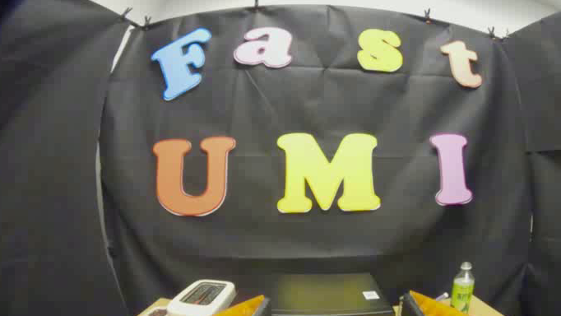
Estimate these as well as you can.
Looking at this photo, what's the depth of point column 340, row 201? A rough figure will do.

87 cm

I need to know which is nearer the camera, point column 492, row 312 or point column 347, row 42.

point column 492, row 312

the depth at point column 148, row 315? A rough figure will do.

63 cm

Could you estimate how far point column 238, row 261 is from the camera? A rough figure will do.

82 cm

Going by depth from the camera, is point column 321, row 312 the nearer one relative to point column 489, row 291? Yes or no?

yes

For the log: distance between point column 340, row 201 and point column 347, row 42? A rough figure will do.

79 cm

